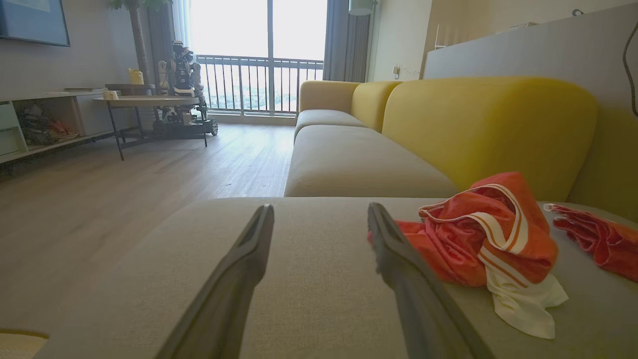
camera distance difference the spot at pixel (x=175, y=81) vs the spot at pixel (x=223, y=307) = 2.52 meters.
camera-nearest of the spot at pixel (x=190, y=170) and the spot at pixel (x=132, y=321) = The spot at pixel (x=132, y=321).
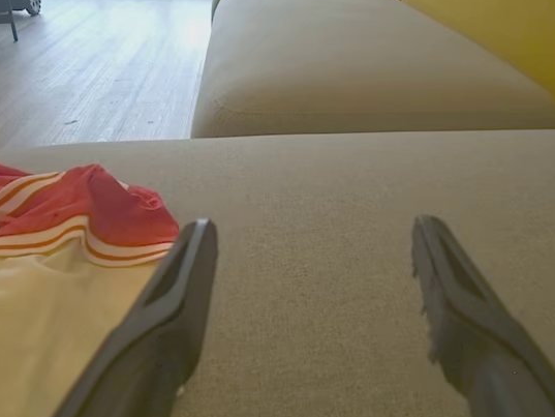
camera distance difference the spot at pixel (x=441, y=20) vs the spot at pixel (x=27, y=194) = 0.97 meters.
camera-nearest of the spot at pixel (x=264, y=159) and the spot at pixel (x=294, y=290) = The spot at pixel (x=294, y=290).
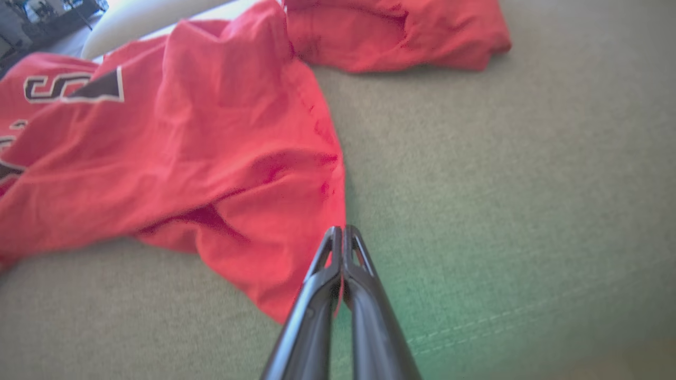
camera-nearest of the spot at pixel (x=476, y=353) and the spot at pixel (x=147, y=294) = The spot at pixel (x=476, y=353).
